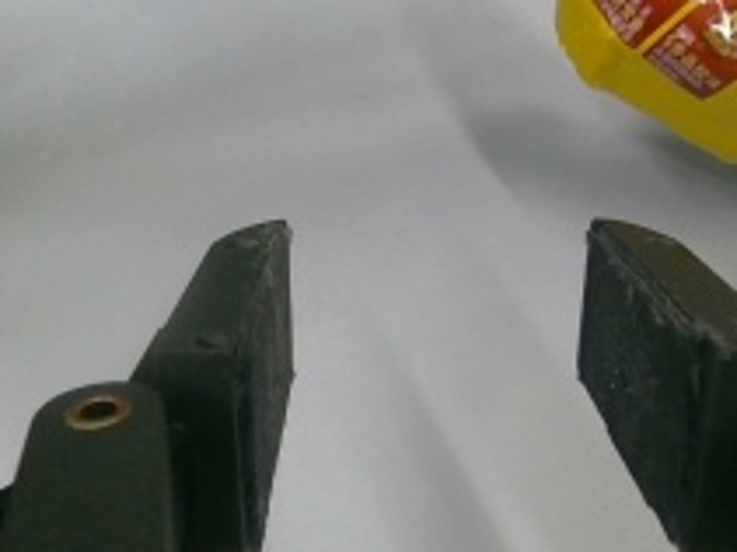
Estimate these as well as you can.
Which one is more in the foreground, the surface at <82, 326> or the surface at <179, 340>?
surface at <179, 340>
Give me the depth of the surface at <455, 379>. (Unit: mm)
180
Estimate the distance between the camera and the surface at <703, 375>. (Unit: mm)
72
The surface at <640, 312> closer than the surface at <78, 47>? (Y/N)
Y.
What's the depth to the surface at <354, 546> (mm)?
160
Straight-line distance, the surface at <82, 326> to the surface at <640, 312> (mm)?
164
